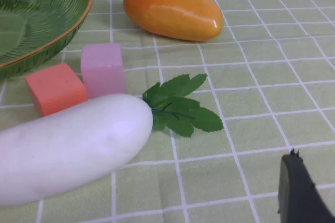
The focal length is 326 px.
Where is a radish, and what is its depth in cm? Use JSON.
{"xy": [56, 149], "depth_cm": 20.0}
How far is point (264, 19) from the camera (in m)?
0.434
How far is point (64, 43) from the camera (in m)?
0.316
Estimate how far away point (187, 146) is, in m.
0.269
